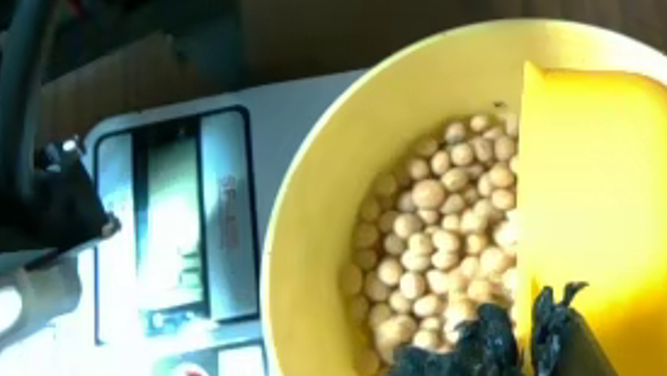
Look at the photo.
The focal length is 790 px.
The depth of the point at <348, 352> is 209 millimeters.
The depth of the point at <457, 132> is 215 millimeters.
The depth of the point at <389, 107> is 200 millimeters.
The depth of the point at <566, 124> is 115 millimeters.
